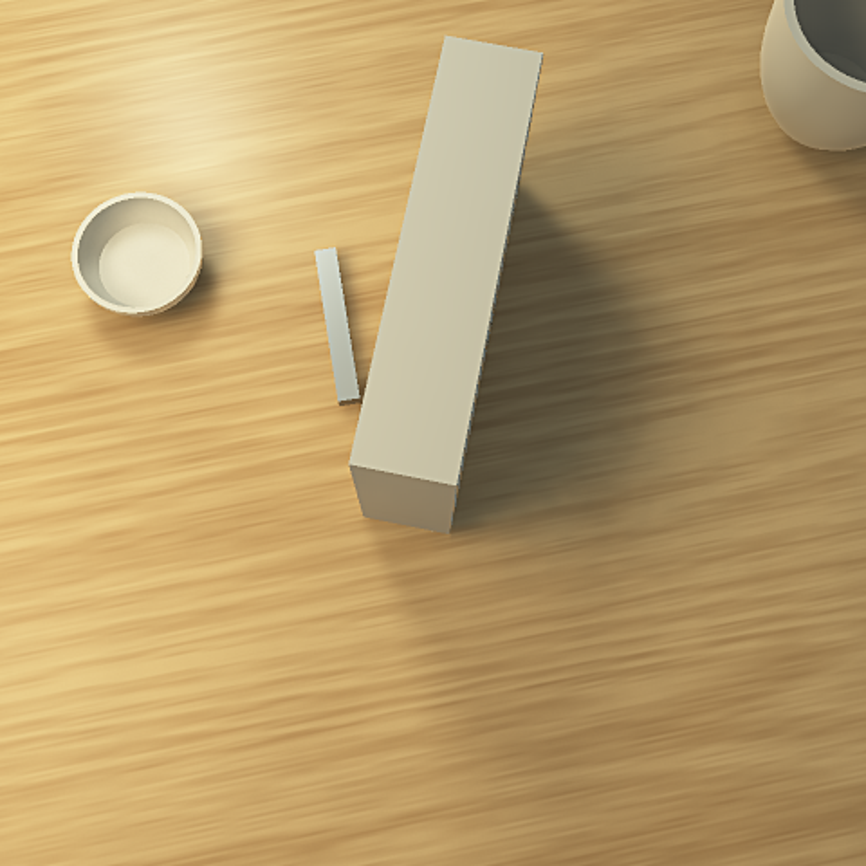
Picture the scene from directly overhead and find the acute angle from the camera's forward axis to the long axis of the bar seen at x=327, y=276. about 12°
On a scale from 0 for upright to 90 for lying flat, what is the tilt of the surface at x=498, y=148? about 90°
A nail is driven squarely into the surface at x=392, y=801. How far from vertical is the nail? about 0°
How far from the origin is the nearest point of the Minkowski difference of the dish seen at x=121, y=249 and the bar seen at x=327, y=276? about 5.7 centimeters
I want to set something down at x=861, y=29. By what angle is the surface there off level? about 69°
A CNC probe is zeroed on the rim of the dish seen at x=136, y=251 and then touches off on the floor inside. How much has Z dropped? about 1.6 centimeters
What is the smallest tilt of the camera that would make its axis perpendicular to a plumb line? about 76°
